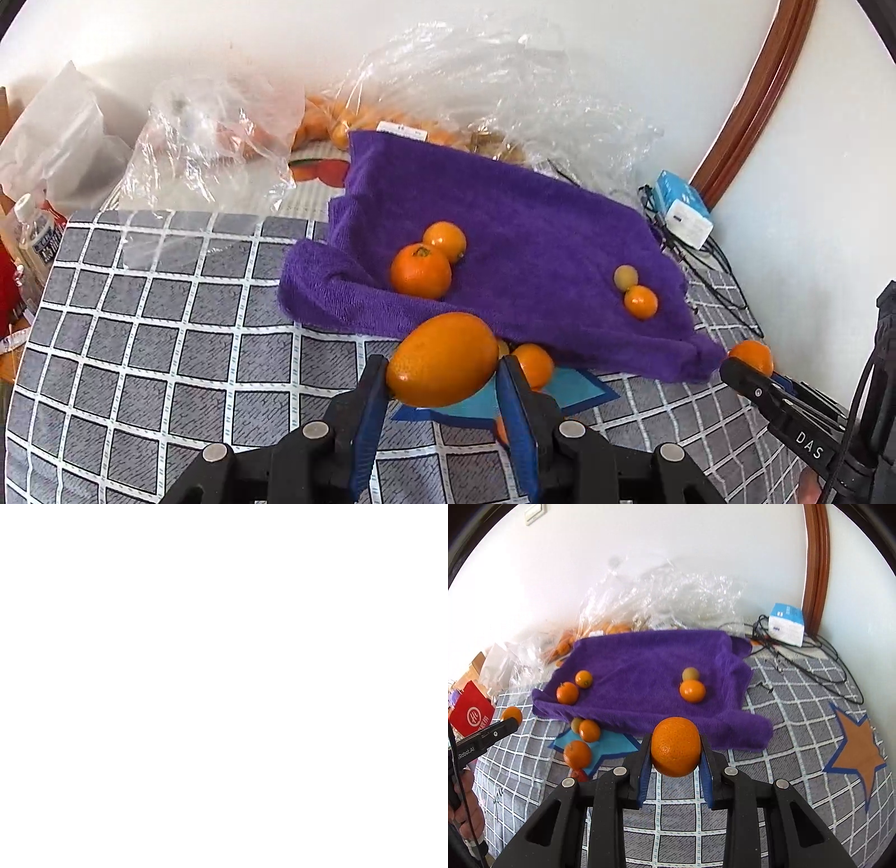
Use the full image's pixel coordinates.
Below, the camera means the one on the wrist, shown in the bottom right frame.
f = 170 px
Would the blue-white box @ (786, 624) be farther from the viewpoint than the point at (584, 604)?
no
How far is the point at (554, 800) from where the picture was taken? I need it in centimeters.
about 4.8 cm
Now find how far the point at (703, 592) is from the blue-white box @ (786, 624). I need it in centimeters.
about 20.2 cm
